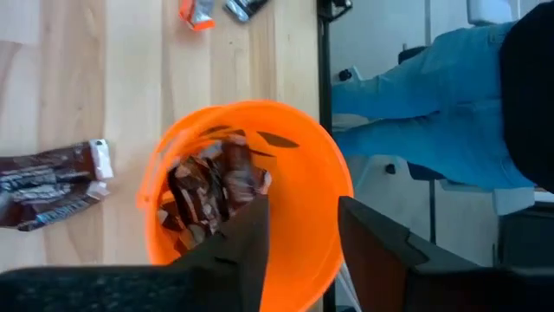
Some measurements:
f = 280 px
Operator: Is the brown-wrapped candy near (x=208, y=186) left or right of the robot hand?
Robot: left
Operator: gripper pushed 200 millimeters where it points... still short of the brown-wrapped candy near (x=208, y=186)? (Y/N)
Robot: N
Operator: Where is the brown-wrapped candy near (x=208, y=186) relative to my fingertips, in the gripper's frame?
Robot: left by 68 millimeters, down by 44 millimeters, forward by 110 millimeters
